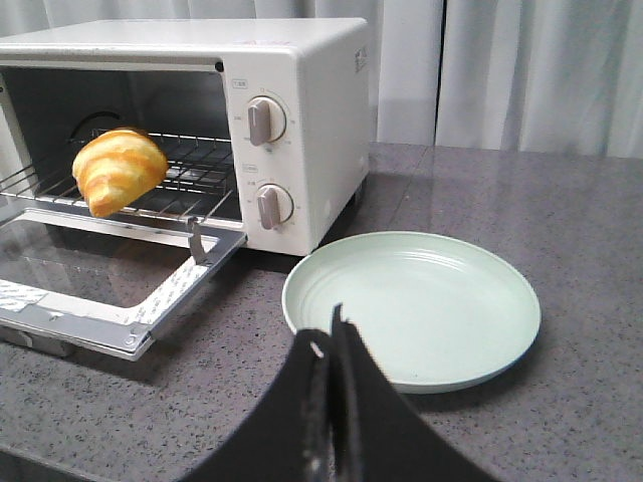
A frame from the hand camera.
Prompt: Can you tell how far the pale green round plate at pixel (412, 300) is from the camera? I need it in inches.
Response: 16.5 in

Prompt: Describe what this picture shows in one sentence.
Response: A white toaster oven with its door open and a croissant-like item on its rack stands on a dark speckled surface beside an empty pale green plate, with a dark gripper in the foreground.

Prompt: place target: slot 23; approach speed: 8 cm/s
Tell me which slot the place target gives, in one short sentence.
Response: The place target is slot 23.

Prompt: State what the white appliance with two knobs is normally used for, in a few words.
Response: Toasting or baking food

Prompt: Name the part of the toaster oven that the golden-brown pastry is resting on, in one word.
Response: Rack

